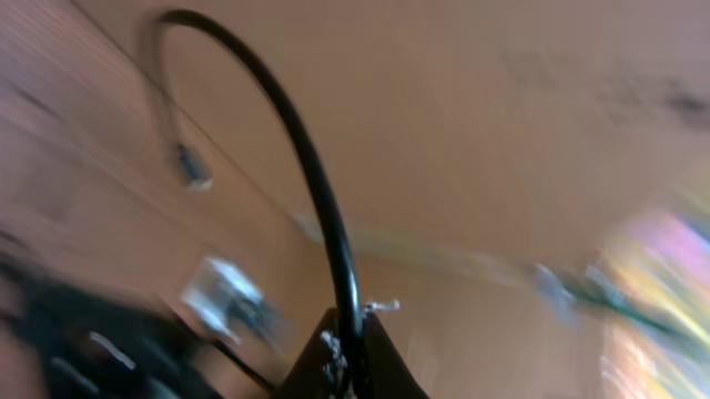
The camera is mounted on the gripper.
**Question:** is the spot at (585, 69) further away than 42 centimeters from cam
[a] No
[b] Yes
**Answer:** a

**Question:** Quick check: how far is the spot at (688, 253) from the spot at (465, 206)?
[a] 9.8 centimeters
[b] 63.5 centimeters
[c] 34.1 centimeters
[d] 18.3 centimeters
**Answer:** b

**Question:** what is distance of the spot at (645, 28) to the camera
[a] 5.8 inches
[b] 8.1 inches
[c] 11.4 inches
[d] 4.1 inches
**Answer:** c

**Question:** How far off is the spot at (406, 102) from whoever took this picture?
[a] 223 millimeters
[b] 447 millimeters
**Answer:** b

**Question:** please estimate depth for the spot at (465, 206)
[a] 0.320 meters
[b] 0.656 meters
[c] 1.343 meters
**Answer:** b

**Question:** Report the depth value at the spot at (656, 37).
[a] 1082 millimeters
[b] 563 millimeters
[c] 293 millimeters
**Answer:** c

